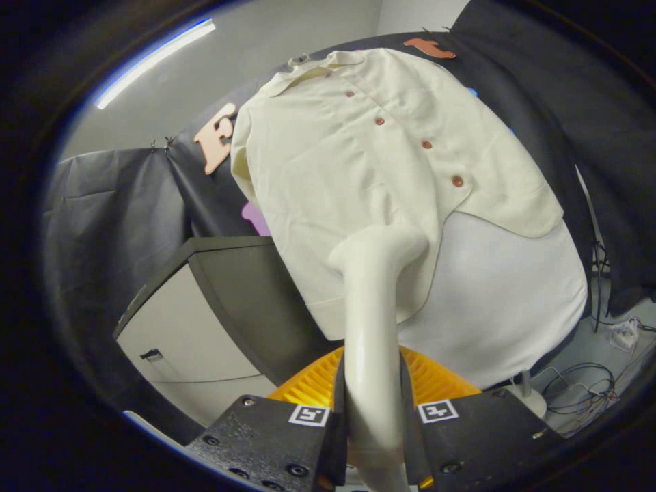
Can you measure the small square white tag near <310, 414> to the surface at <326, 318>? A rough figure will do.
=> The distance is about 23 cm.
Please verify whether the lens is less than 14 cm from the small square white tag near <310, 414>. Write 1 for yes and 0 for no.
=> 1
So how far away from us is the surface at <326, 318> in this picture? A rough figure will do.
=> Roughly 29 cm from the viewpoint.
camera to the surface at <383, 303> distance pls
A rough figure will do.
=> I'd estimate 13 cm.
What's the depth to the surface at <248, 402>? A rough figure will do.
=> Its depth is about 7 cm.
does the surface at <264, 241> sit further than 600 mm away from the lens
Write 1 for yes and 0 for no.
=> 0
